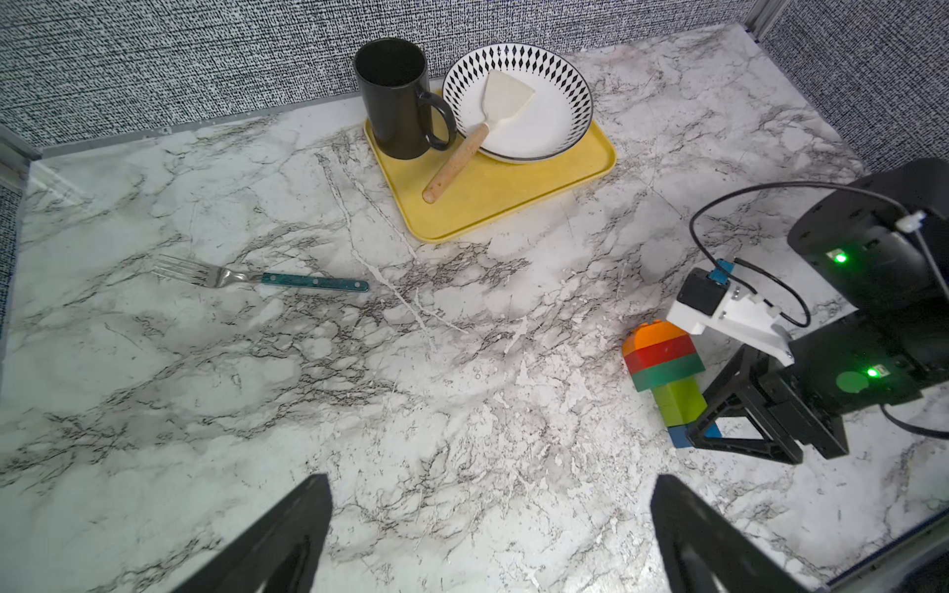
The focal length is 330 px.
Find the gripper-frame vertical offset from the pointing axis to the wooden handle located at (472, 143). Give it in millimeters.
=> 70mm up.
Is the yellow plastic tray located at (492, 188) at a distance of less than 800mm from the tips of the gripper fingers?
=> Yes.
How much left-right adjustment before the fingers are lined up with the teal handle located at (347, 285)? Give it in millimeters.
=> 151mm to the left.
Exercise: find the lateral displacement from the fingertips to the wooden handle located at (472, 143). Give it in millimeters.
=> 13mm to the left.
I'd like the distance from the camera to the wooden handle located at (472, 143). Give it in millimeters.
=> Roughly 373mm.
How much more must the gripper move forward for its fingers to be level with the teal handle located at (347, 285)? Give it in millimeters.
=> Roughly 273mm.
